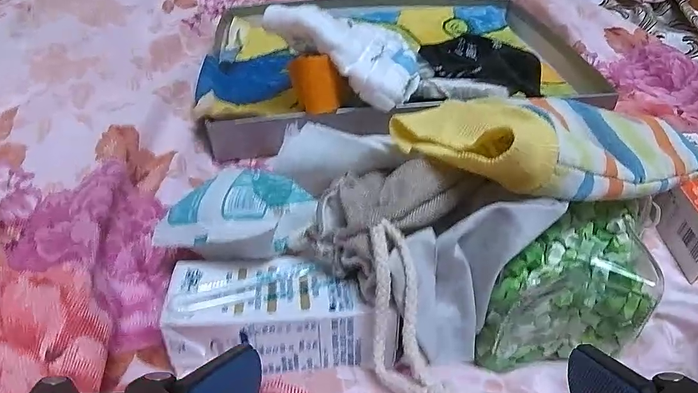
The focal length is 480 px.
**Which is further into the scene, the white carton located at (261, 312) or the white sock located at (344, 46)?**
the white sock

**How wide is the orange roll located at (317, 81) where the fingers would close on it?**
roughly 3.2 cm

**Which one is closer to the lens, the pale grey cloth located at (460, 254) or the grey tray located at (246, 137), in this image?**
the pale grey cloth

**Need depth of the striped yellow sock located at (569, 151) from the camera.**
roughly 21.1 cm

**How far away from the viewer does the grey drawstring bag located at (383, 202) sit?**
roughly 21.0 cm

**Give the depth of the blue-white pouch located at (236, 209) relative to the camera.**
roughly 21.2 cm

